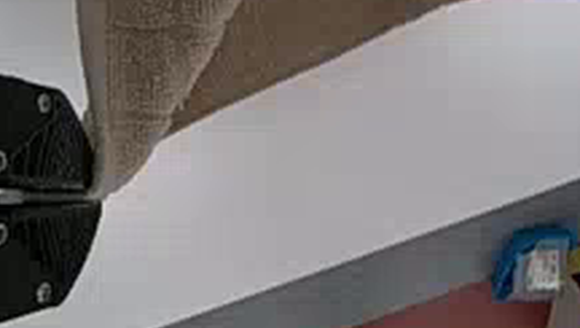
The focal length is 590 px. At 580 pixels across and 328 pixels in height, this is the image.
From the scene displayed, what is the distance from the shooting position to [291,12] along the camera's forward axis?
280mm

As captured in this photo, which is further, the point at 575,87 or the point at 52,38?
the point at 575,87

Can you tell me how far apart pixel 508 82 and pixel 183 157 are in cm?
21.3

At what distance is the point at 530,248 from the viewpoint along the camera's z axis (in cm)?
196.5

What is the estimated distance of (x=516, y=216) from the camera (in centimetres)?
192.4

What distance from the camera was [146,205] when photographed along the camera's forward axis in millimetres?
365

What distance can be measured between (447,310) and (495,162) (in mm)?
1953

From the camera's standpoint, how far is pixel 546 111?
0.409m

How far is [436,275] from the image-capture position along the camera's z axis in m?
2.042

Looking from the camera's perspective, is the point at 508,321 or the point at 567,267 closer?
the point at 567,267

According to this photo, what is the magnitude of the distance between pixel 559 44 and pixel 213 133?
0.737 ft

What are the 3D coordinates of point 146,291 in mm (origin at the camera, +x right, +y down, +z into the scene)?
(-104, 93, 419)

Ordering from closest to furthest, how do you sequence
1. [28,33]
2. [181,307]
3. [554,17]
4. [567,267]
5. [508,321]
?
[28,33], [554,17], [181,307], [567,267], [508,321]

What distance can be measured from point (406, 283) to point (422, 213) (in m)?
1.657

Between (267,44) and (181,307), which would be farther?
(181,307)

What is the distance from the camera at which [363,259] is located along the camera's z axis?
1863 mm

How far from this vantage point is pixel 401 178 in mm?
413

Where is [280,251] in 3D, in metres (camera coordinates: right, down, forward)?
(-0.007, 0.065, 0.429)

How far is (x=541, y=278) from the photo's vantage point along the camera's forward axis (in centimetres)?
199.4

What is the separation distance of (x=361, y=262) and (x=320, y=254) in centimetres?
146.2

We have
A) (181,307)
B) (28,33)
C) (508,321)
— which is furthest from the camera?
(508,321)

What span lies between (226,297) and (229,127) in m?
0.162

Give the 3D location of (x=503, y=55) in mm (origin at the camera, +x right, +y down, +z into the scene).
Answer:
(132, -67, 363)
